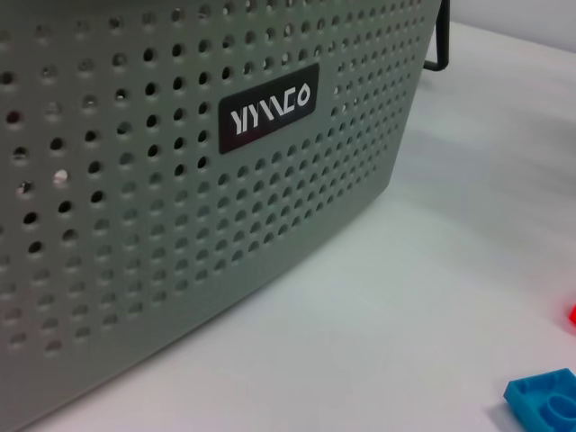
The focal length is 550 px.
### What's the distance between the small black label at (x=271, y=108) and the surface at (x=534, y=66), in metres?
0.615 m.

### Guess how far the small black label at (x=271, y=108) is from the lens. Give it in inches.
8.4 in.

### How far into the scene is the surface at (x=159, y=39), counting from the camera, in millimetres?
160 mm.

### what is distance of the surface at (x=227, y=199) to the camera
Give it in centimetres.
21.5 cm.

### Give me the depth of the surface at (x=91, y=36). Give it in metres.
0.144 m.

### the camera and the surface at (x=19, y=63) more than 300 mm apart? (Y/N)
N.

